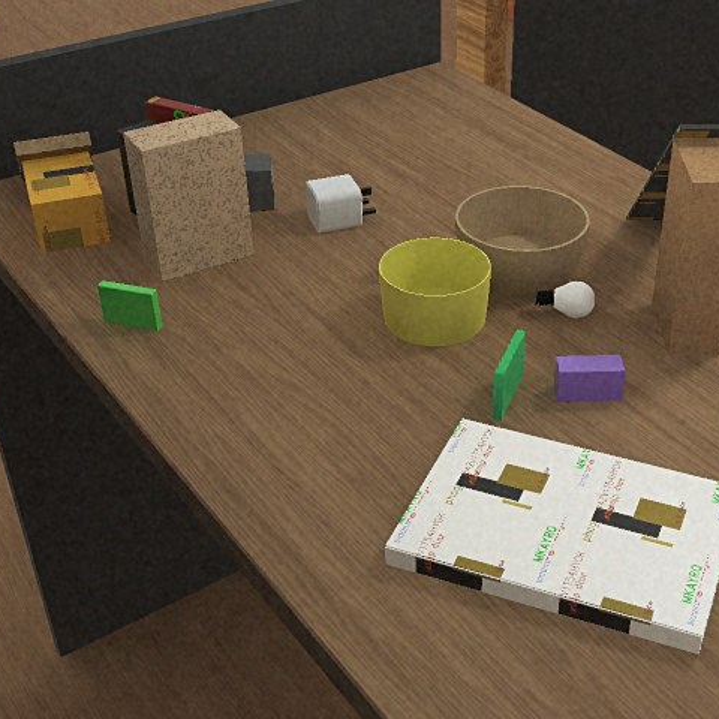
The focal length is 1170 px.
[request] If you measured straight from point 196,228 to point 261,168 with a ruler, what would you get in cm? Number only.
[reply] 13.1
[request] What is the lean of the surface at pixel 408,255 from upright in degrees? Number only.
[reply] 3
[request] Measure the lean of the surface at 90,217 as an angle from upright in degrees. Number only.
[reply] 0
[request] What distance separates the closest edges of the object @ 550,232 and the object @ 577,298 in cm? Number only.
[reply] 1.0
